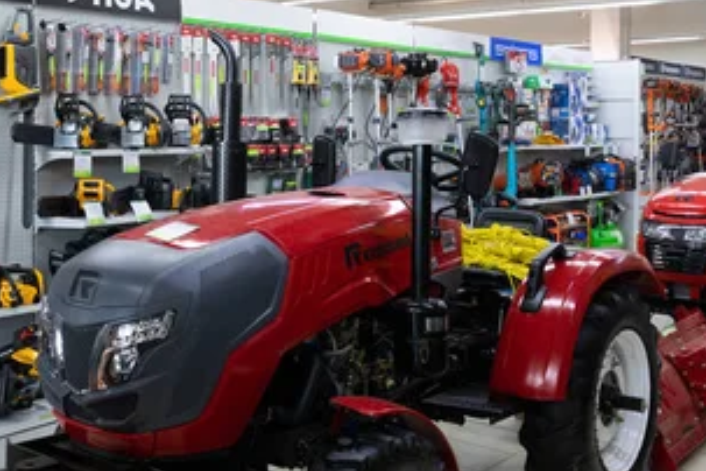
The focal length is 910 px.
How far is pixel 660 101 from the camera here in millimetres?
10998

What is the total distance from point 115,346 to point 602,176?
294 inches

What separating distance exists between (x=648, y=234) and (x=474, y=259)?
2.03m

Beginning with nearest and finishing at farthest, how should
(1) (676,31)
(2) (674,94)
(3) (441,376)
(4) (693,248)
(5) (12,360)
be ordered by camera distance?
(3) (441,376), (5) (12,360), (4) (693,248), (2) (674,94), (1) (676,31)

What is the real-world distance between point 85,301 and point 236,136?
0.98m

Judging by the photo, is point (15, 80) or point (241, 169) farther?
point (15, 80)

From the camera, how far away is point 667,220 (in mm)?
5117

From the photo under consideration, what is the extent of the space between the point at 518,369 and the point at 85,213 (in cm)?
254

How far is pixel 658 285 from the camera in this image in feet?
12.0

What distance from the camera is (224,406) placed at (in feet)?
7.23

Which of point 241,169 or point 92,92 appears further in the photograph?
point 92,92

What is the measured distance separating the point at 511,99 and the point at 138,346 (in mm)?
6024

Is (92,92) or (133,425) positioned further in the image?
(92,92)

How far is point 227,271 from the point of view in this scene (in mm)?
2180

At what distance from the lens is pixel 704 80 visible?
1250cm

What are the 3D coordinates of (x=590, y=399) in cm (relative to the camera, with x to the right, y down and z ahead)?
(77, 53, 312)

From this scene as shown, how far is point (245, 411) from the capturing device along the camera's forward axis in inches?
89.6

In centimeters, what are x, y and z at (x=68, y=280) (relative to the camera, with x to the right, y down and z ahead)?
(-71, 11, 226)

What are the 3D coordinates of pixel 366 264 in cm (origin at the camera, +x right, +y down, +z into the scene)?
(4, 8, 257)

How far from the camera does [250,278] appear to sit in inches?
87.2

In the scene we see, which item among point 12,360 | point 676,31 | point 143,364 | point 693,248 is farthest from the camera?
point 676,31

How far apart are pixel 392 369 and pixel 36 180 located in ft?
8.44

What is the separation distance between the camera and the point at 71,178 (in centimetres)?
486
